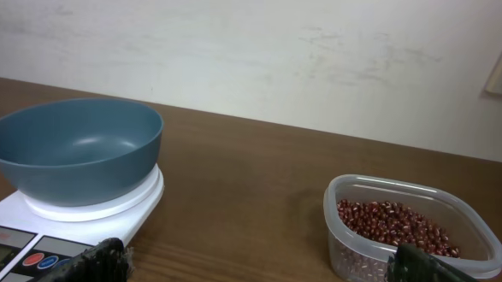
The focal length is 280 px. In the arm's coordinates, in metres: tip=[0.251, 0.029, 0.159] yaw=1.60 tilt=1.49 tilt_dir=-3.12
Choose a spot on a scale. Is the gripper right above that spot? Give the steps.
Scale: at (43, 233)
Going straight down, the gripper lands: below the picture
Error right in the picture ≈ -0.203 m
Error up in the picture ≈ 0.132 m
Picture right, in the arm's axes = (cos(yaw), sin(yaw)) = (cos(1.60), sin(1.60)) = (-0.029, 1.000)
Picture up, in the arm's axes = (-sin(yaw), cos(yaw)) = (-1.000, -0.029)
Move = error right · picture right + error up · picture up = -0.203 · (-0.029, 1.000) + 0.132 · (-1.000, -0.029) = (-0.126, -0.207) m
Target = tip + move = (0.251, 0.029) + (-0.126, -0.207) = (0.125, -0.178) m
Distance to move = √((-0.126)² + (-0.207)²) = 0.242 m
Lined up (within 0.02 m)? 0.242 ≥ 0.02, so no
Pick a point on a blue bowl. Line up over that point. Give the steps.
Blue bowl: at (74, 146)
Going straight down, the gripper lands: below the picture
Error right in the picture ≈ -0.239 m
Error up in the picture ≈ 0.257 m
Picture right, in the arm's axes = (cos(yaw), sin(yaw)) = (cos(1.60), sin(1.60)) = (-0.029, 1.000)
Picture up, in the arm's axes = (-sin(yaw), cos(yaw)) = (-1.000, -0.029)
Move = error right · picture right + error up · picture up = -0.239 · (-0.029, 1.000) + 0.257 · (-1.000, -0.029) = (-0.250, -0.246) m
Target = tip + move = (0.251, 0.029) + (-0.250, -0.246) = (0.001, -0.217) m
Distance to move = √((-0.250)² + (-0.246)²) = 0.351 m
Lined up before the move (within 0.02 m)? 0.351 ≥ 0.02, so no
